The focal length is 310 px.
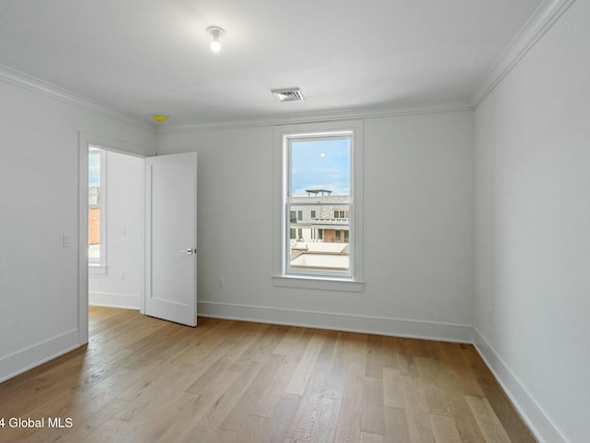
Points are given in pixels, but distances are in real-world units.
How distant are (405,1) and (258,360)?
2.94 metres

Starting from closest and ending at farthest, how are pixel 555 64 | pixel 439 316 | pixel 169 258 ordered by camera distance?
pixel 555 64, pixel 439 316, pixel 169 258

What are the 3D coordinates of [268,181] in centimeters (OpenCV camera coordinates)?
(-33, -50, 392)

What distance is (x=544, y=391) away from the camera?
6.06 feet

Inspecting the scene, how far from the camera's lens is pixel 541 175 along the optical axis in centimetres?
189

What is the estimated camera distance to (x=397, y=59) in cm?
240

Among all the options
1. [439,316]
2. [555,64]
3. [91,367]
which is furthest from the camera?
[439,316]

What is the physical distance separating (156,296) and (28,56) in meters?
2.84

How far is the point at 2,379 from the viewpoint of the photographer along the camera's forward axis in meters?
2.57

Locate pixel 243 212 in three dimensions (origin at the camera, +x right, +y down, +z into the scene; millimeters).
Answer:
(-660, -119, 4016)

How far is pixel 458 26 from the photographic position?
6.42 feet

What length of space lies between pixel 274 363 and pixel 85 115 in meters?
3.14

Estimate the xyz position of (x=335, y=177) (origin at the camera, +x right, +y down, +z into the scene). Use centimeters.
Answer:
(50, -53, 384)

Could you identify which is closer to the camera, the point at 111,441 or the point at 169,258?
the point at 111,441

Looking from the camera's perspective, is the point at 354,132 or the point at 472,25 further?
the point at 354,132

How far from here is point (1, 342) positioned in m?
2.59

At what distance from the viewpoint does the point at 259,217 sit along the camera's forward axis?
3.95 meters

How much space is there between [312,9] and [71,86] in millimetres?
2431

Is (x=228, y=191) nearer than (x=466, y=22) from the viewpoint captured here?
No

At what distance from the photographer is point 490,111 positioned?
2.73 m

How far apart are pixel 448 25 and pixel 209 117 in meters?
2.81

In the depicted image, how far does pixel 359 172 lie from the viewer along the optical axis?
142 inches

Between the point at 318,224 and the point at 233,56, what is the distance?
7.08 ft
